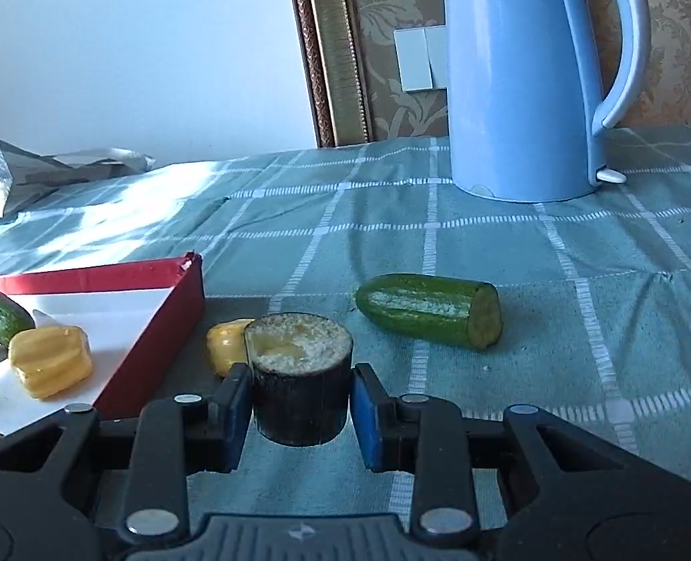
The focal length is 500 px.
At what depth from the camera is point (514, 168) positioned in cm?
39.4

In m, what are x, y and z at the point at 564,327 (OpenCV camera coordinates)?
(0.115, 0.025, 0.244)

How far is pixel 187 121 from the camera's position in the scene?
30.64 inches

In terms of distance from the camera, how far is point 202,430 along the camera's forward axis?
9.0cm

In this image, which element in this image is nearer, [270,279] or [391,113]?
[270,279]

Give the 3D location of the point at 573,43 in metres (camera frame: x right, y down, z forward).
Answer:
(0.189, -0.187, 0.341)

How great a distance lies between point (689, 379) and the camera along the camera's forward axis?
0.188 meters

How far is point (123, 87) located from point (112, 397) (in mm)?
769

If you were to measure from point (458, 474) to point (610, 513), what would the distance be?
24 millimetres

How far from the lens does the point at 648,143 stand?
1.633 ft

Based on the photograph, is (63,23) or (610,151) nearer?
(610,151)

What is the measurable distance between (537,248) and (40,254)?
0.472 meters

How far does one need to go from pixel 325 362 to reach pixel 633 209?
0.344m

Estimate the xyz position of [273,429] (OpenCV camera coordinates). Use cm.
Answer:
(-1.8, 3.9, 12.5)

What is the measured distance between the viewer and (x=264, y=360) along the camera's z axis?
124 millimetres

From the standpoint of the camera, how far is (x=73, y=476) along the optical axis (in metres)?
0.063

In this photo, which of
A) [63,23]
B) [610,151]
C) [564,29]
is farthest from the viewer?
[63,23]

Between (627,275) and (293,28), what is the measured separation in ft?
1.909

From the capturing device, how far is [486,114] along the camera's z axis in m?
0.393

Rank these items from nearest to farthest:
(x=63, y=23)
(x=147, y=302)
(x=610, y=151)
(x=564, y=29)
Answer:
(x=147, y=302), (x=564, y=29), (x=610, y=151), (x=63, y=23)

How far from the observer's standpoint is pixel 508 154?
1.290 ft

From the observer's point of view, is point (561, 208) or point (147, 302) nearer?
point (147, 302)

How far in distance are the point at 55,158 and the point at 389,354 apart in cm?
68.0
